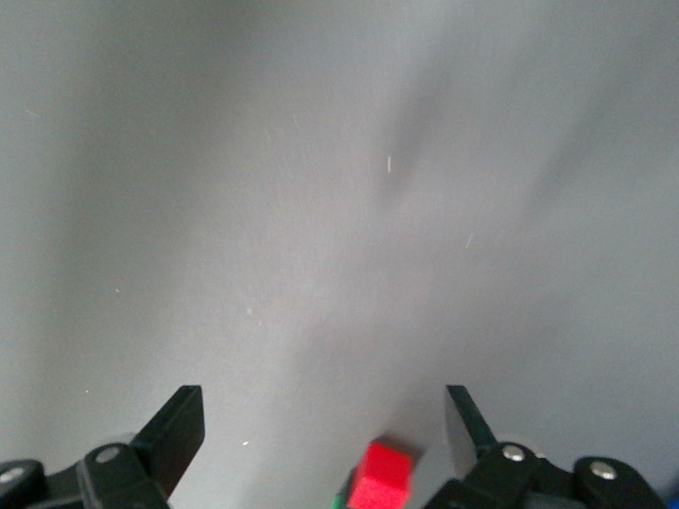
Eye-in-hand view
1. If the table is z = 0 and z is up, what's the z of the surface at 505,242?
Its height is 0.0 cm.
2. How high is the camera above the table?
It's 25.5 cm up.
